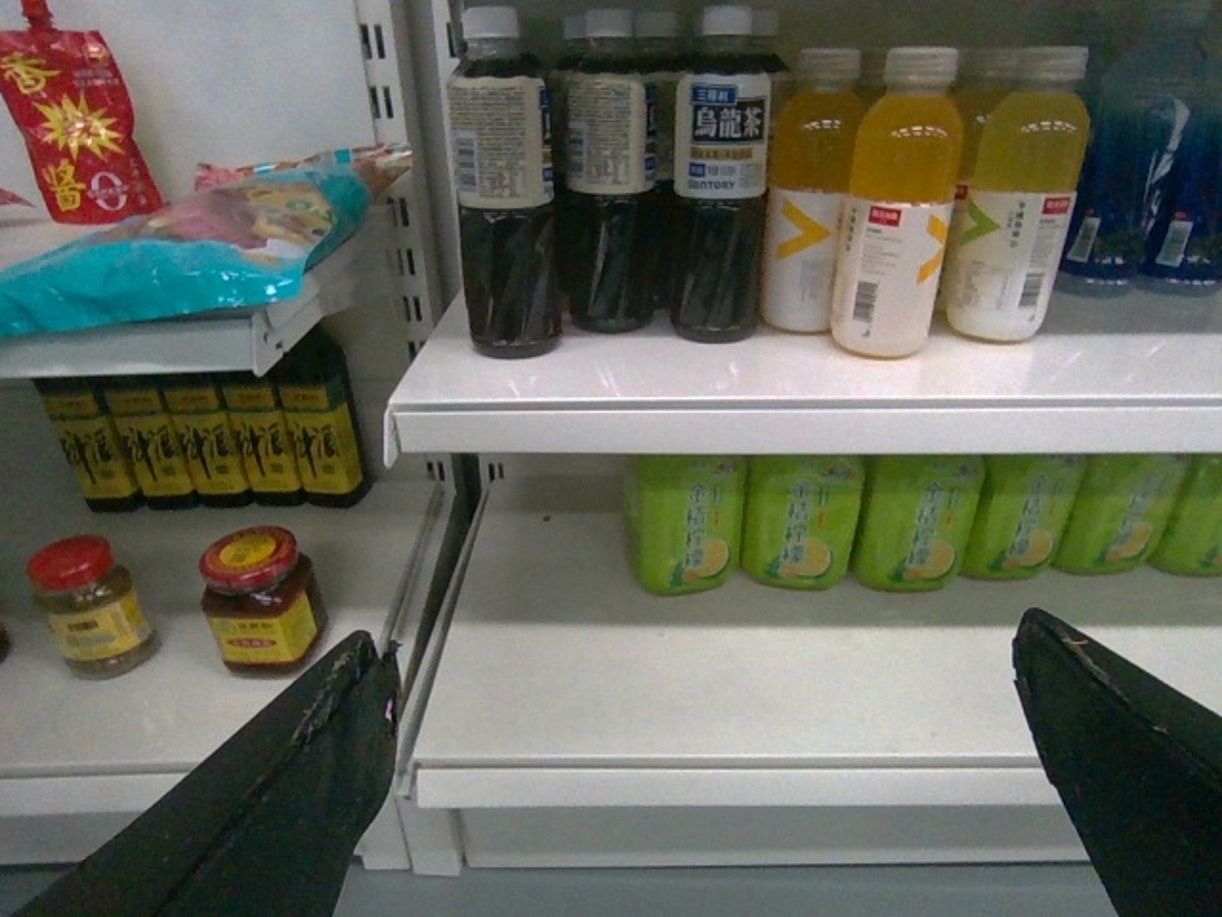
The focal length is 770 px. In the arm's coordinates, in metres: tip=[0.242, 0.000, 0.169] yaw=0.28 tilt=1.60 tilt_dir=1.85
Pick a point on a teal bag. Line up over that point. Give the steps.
Teal bag: at (191, 247)
Where the gripper would land: below the image
Offset right in the image ≈ -0.249 m
Offset up in the image ≈ 0.365 m
Image right, in the arm's axes = (cos(yaw), sin(yaw)) = (cos(0.28), sin(0.28)) = (0.961, 0.276)
Image up, in the arm's axes = (-sin(yaw), cos(yaw)) = (-0.276, 0.961)
Move = offset right × image right + offset up × image up = -0.249 × (0.961, 0.276) + 0.365 × (-0.276, 0.961) = (-0.340, 0.282) m
Target = tip + move = (0.242, 0.000) + (-0.340, 0.282) = (-0.098, 0.282) m
Distance to move = √((-0.340)² + 0.282²) = 0.442 m
Lined up already (within 0.02 m)? 0.442 ≥ 0.02, so no
